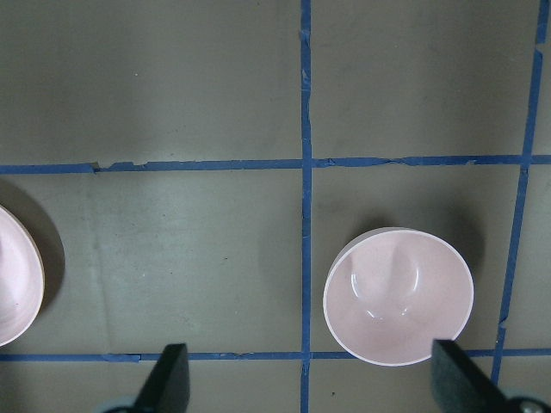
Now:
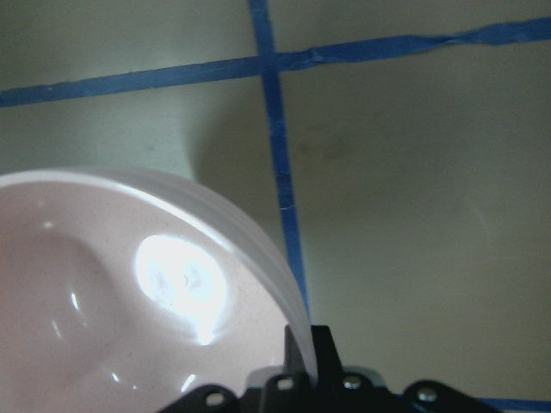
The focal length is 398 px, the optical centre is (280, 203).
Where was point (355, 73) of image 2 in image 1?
[347, 172]
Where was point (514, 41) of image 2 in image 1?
[416, 165]
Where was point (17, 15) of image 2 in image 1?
[173, 125]
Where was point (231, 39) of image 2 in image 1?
[289, 150]
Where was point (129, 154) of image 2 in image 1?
[221, 203]
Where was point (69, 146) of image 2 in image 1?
[184, 196]
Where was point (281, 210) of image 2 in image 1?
[302, 237]
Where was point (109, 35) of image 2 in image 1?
[225, 141]
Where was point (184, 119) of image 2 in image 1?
[257, 186]
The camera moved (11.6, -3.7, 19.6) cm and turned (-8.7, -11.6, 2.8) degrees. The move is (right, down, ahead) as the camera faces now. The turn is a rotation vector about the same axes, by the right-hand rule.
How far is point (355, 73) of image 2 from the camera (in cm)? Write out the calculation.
In image 1: (347, 172)
Lens distortion: small
Corrected for the turn = (347, 172) rotated by (8.7, 11.6, -2.8) degrees = (434, 101)
Disparity in x = 434 − 355 = 79 px
Pixels from centre = 434 − 280 = 154 px
Depth = (focal length × move right − pixels from centre × move ahead) ÷ disparity = (398 × 11.6 − 154 × 19.6) ÷ 79 = (4616.8 − 3018.4) ÷ 79 = 1598.4 ÷ 79 = 20.2 cm
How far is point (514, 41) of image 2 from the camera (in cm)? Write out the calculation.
In image 1: (416, 165)
Lens distortion: small
Corrected for the turn = (416, 165) rotated by (8.7, 11.6, -2.8) degrees = (516, 86)
Disparity in y = 86 − 41 = 45 px
Pixels from centre = 86 − 203 = -117 px
Depth = (focal length × move down − pixels from centre × move ahead) ÷ disparity = (398 × (-3.7) − (-117) × 19.6) ÷ 45 = (-1472.6 − (-2293.2)) ÷ 45 = 820.6 ÷ 45 = 18.2 cm
